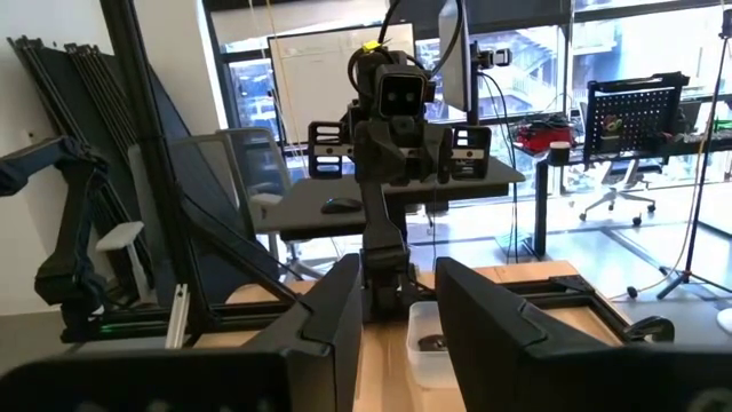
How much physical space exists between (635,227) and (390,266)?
3100mm

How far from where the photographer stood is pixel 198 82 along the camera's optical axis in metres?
3.280

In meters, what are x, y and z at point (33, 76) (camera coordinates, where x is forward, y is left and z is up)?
(2.284, 2.115, 0.804)

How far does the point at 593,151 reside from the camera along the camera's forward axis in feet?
6.770

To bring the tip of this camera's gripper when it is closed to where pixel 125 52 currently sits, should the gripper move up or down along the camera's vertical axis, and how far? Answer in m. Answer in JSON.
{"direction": "up", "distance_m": 0.253}

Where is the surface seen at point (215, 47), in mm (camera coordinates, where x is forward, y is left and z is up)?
(3419, 1466, 1467)

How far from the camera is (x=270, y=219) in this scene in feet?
3.840

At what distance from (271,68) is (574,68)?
2.682 metres

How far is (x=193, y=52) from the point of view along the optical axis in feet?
10.558

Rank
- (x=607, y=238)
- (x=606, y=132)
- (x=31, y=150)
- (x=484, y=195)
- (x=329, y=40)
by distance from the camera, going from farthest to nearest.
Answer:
(x=329, y=40) → (x=607, y=238) → (x=606, y=132) → (x=484, y=195) → (x=31, y=150)

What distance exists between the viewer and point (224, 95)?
3.514m

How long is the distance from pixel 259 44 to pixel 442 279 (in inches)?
148.58

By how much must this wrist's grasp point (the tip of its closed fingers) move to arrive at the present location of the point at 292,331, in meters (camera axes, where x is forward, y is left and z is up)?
(-0.047, 0.024, -0.003)

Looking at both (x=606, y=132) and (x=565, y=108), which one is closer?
(x=606, y=132)

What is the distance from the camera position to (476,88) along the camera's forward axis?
1108 millimetres

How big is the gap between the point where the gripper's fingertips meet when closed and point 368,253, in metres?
0.546

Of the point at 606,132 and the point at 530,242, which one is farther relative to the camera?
the point at 530,242

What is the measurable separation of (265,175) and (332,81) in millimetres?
1297

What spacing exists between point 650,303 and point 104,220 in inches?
136.06

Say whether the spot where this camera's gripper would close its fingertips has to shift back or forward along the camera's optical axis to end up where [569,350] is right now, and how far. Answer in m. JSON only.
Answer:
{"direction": "back", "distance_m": 0.054}

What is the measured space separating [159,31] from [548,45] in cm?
339.5

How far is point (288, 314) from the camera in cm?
6.9

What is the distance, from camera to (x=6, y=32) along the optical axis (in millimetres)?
2182

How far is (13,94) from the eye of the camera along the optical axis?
2251mm

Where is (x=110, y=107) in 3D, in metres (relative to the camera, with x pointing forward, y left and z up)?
(2.585, 1.855, 0.693)

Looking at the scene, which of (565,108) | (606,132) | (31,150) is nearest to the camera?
(31,150)

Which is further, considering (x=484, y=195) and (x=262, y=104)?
(x=262, y=104)
